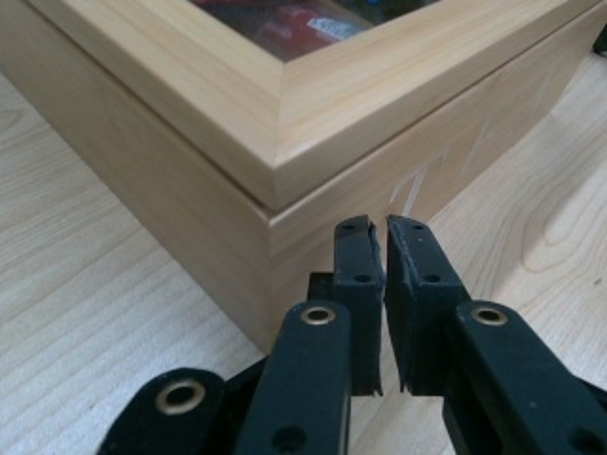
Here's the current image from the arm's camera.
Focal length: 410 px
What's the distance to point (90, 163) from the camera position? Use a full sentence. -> From the viewpoint of this photo, point (90, 163) is 182 millimetres away.
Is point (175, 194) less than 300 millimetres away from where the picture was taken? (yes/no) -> Yes.
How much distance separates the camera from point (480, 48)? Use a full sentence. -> Point (480, 48) is at a depth of 108 millimetres.
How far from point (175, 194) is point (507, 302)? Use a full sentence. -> The 3D distance between point (507, 302) and point (175, 194) comes to 131 millimetres.
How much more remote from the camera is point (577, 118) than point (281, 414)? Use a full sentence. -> The difference in camera distance, point (577, 118) minus point (281, 414), is 196 millimetres.
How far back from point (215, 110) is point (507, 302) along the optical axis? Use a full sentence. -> In this image, point (507, 302) is behind point (215, 110) by roughly 80 millimetres.
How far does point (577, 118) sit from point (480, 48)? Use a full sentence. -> The direct distance between point (480, 48) and point (577, 118) works out to 188 millimetres.
